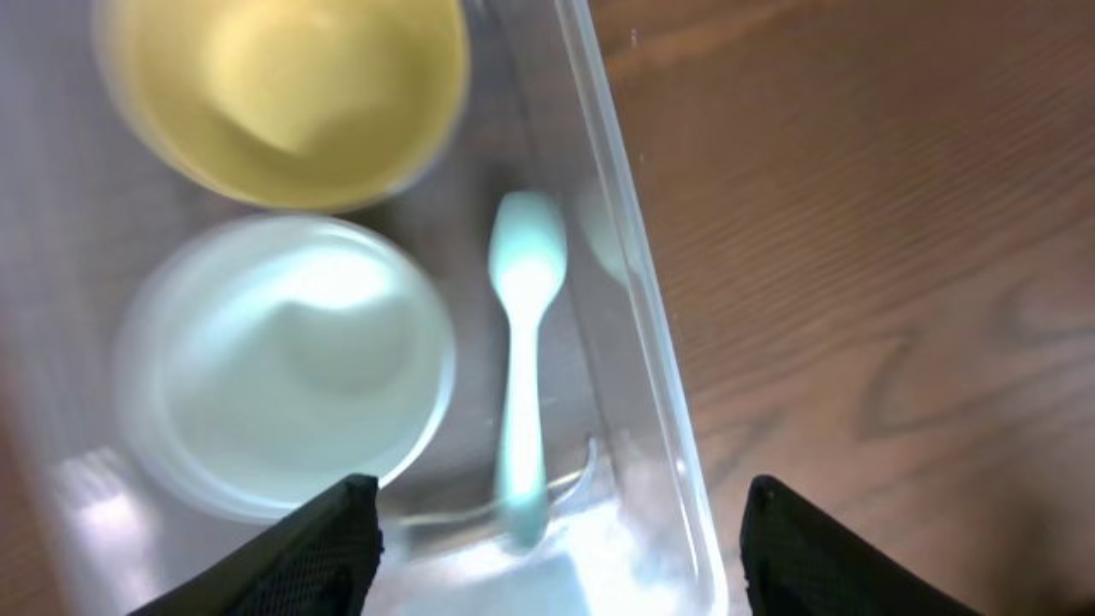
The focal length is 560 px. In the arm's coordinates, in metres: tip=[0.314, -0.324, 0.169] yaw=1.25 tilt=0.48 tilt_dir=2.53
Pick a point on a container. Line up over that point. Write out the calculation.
Container: at (100, 211)
Spot straight below the gripper: (494, 379)
Error right in the picture ≈ -0.176 m
Error up in the picture ≈ 0.075 m
Picture right, in the arm's axes = (cos(yaw), sin(yaw)) = (cos(1.25), sin(1.25)) = (0.315, 0.949)
Picture up, in the arm's axes = (-sin(yaw), cos(yaw)) = (-0.949, 0.315)
Move = error right × picture right + error up × picture up = -0.176 × (0.315, 0.949) + 0.075 × (-0.949, 0.315) = (-0.127, -0.143) m
Target = tip + move = (0.314, -0.324) + (-0.127, -0.143) = (0.187, -0.467) m
Distance to move = √((-0.127)² + (-0.143)²) = 0.191 m
Lined up already (within 0.02 m)? 0.191 ≥ 0.02, so no
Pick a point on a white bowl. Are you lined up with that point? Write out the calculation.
White bowl: at (286, 343)
Spot straight below the gripper: (494, 379)
Error right in the picture ≈ -0.096 m
Error up in the picture ≈ 0.017 m
Picture right, in the arm's axes = (cos(yaw), sin(yaw)) = (cos(1.25), sin(1.25)) = (0.315, 0.949)
Picture up, in the arm's axes = (-sin(yaw), cos(yaw)) = (-0.949, 0.315)
Move = error right × picture right + error up × picture up = -0.096 × (0.315, 0.949) + 0.017 × (-0.949, 0.315) = (-0.046, -0.086) m
Target = tip + move = (0.314, -0.324) + (-0.046, -0.086) = (0.268, -0.410) m
Distance to move = √((-0.046)² + (-0.086)²) = 0.098 m
Lined up (within 0.02 m)? 0.098 ≥ 0.02, so no
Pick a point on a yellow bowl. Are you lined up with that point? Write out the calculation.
Yellow bowl: at (291, 96)
Spot straight below the gripper: (494, 379)
Error right in the picture ≈ -0.090 m
Error up in the picture ≈ 0.125 m
Picture right, in the arm's axes = (cos(yaw), sin(yaw)) = (cos(1.25), sin(1.25)) = (0.315, 0.949)
Picture up, in the arm's axes = (-sin(yaw), cos(yaw)) = (-0.949, 0.315)
Move = error right × picture right + error up × picture up = -0.090 × (0.315, 0.949) + 0.125 × (-0.949, 0.315) = (-0.147, -0.046) m
Target = tip + move = (0.314, -0.324) + (-0.147, -0.046) = (0.167, -0.370) m
Distance to move = √((-0.147)² + (-0.046)²) = 0.154 m
Lined up (within 0.02 m)? 0.154 ≥ 0.02, so no
